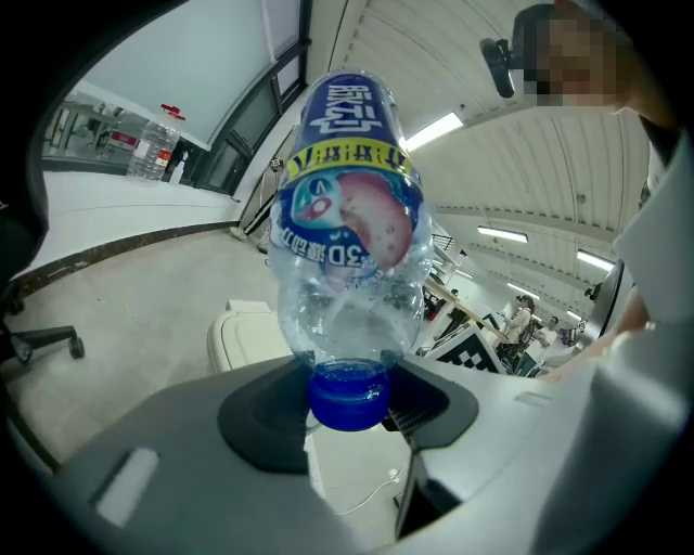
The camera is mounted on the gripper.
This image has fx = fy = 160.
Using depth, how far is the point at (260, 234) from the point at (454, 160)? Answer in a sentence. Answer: It's about 11ft.
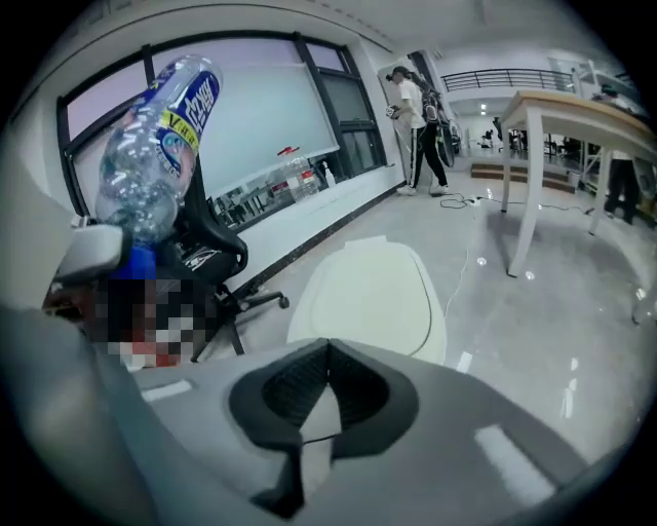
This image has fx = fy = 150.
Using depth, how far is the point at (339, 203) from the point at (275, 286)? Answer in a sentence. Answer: It's about 3ft.
